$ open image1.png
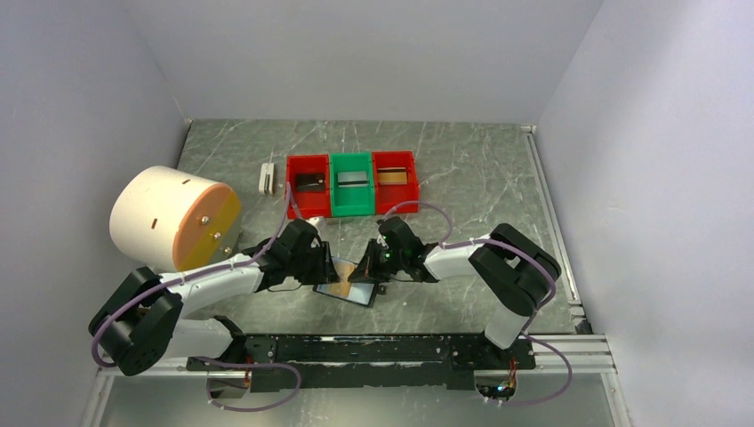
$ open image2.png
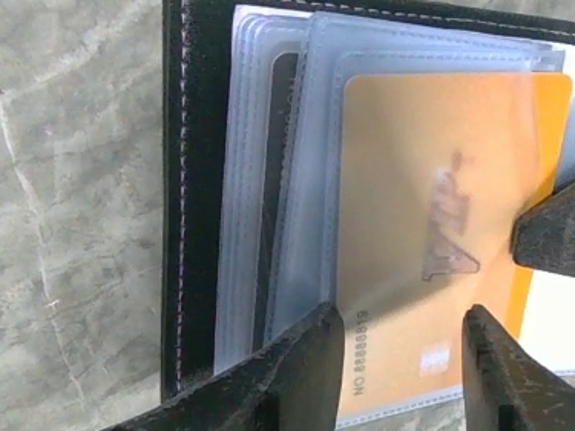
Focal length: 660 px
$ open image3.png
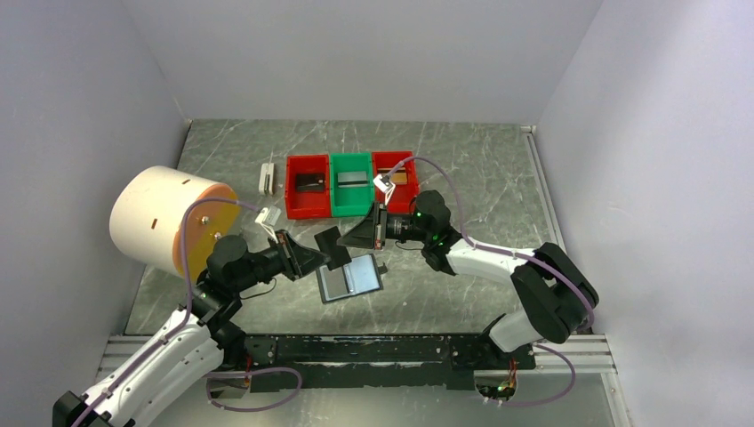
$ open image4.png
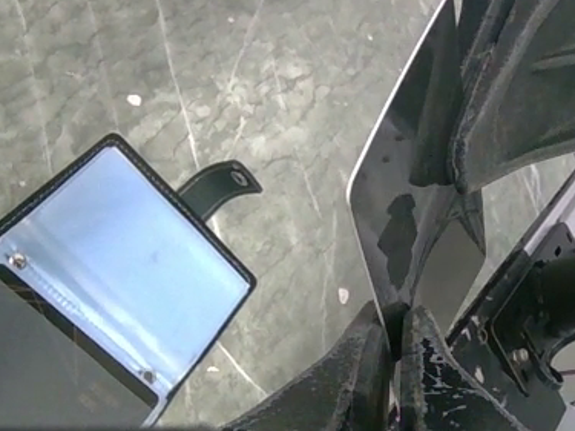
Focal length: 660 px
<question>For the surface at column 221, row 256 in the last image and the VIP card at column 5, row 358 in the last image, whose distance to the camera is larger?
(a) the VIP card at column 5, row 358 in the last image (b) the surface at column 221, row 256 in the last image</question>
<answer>(b)</answer>
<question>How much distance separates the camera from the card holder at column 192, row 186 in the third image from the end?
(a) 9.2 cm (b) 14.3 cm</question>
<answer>(b)</answer>
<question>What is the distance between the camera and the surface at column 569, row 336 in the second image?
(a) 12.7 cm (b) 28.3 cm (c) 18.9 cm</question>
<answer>(c)</answer>
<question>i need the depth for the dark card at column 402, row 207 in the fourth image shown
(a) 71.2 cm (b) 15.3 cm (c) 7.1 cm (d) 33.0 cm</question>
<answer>(b)</answer>
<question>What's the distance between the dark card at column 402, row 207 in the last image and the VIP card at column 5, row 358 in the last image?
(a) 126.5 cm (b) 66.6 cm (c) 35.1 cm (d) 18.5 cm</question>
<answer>(d)</answer>
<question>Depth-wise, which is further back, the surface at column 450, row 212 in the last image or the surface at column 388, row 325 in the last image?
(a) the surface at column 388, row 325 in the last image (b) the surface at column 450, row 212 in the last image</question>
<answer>(b)</answer>
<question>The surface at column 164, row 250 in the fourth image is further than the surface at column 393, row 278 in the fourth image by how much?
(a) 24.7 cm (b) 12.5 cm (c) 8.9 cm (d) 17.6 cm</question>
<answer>(d)</answer>
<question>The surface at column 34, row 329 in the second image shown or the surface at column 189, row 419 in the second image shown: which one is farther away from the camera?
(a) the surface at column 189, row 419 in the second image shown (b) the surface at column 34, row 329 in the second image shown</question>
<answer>(b)</answer>
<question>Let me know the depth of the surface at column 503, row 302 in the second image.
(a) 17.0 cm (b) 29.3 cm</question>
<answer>(a)</answer>
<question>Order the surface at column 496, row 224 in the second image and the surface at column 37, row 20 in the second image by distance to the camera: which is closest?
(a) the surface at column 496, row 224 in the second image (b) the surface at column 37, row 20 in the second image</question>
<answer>(b)</answer>
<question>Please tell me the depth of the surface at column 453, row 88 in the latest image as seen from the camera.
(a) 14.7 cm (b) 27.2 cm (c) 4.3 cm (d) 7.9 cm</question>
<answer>(a)</answer>
